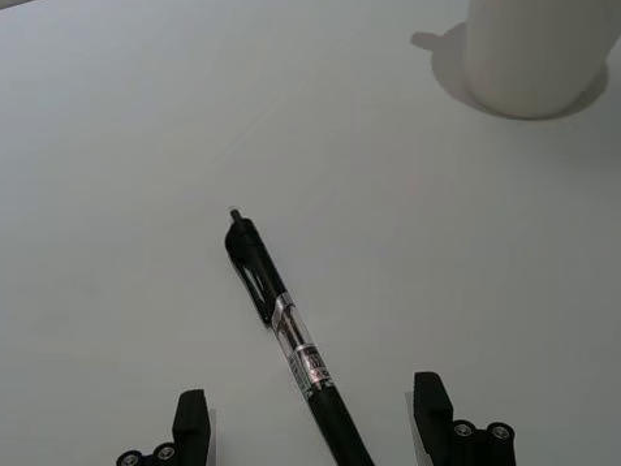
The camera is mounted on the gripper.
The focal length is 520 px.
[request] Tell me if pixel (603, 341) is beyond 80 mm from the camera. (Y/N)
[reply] Y.
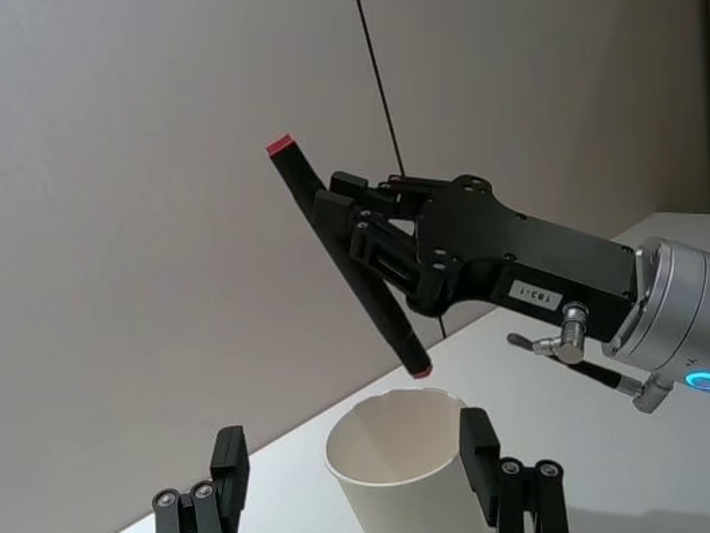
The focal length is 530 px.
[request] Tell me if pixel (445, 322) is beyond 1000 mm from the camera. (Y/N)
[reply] N.
